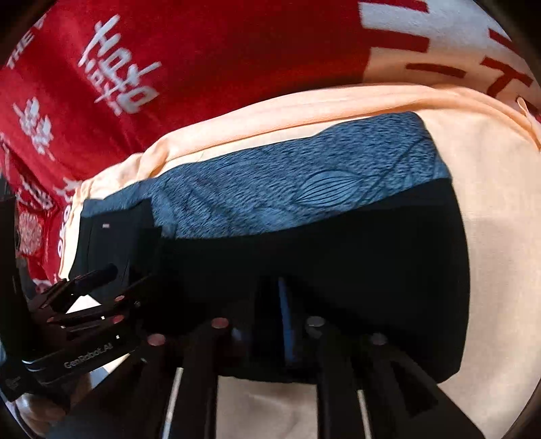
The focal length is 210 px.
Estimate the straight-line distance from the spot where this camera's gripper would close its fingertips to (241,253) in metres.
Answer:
0.032

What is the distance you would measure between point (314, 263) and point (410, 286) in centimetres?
6.2

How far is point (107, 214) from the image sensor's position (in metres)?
0.276

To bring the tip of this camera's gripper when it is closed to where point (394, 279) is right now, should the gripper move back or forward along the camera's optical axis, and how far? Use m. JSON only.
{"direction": "back", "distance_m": 0.028}

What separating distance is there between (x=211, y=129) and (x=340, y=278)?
216 mm

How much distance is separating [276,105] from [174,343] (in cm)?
22.5

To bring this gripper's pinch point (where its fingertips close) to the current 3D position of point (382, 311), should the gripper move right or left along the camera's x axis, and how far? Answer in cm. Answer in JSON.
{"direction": "right", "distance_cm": 6.5}

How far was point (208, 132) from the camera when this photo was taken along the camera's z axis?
0.743ft

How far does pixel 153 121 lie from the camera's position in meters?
0.237

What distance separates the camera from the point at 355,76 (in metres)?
0.162

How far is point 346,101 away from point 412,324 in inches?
7.75

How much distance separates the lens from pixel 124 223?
0.798 feet

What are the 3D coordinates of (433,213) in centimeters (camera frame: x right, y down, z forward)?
(10.1, -0.9, 9.6)

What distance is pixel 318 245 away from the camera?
5.02 inches

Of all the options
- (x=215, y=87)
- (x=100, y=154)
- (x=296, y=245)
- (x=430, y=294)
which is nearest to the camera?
(x=430, y=294)

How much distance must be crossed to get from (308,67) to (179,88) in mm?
149

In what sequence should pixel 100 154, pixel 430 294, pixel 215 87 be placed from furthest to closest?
pixel 100 154 > pixel 215 87 > pixel 430 294

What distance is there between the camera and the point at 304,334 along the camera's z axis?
0.251 ft

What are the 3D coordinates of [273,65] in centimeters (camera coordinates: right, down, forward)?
(0.7, -16.6, 16.4)

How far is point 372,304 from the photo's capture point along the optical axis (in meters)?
0.103

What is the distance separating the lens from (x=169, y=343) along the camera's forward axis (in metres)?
0.067

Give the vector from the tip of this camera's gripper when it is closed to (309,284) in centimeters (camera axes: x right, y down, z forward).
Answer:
(2.5, -0.2, -0.6)

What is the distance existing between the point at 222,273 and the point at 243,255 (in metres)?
0.021

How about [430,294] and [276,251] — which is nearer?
[430,294]

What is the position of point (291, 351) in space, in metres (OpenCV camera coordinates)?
(0.010, 0.046, 0.068)

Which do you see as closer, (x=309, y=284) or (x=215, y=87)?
(x=309, y=284)

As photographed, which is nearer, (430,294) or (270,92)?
(430,294)
